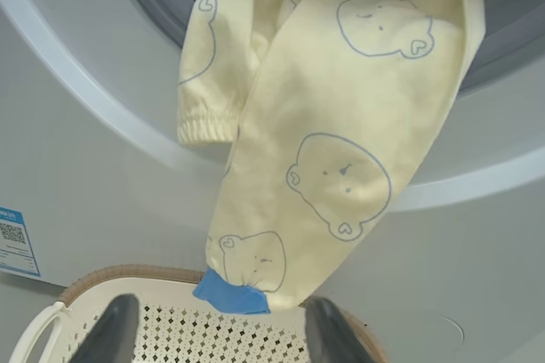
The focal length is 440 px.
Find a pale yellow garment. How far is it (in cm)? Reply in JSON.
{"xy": [322, 76], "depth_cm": 26.8}
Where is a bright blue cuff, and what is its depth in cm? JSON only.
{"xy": [235, 299], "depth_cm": 37.5}
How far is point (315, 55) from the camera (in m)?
0.268
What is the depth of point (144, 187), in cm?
36.3
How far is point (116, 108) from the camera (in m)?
0.323
